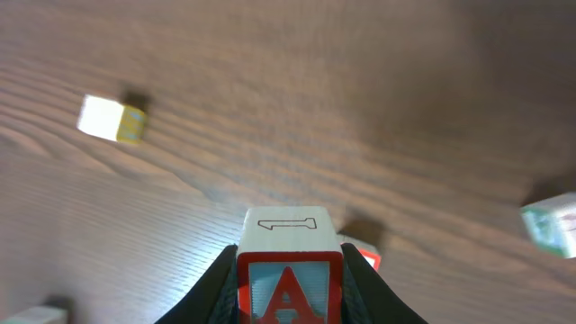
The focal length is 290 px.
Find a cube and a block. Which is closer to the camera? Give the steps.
Cube: pixel (111, 121), depth ≈ 23.2 cm
Block: pixel (289, 261), depth ≈ 7.5 cm
Depths: 7.5 < 23.2
Answer: block
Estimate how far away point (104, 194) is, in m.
0.262
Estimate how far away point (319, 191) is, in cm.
23.1
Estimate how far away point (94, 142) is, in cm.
26.8
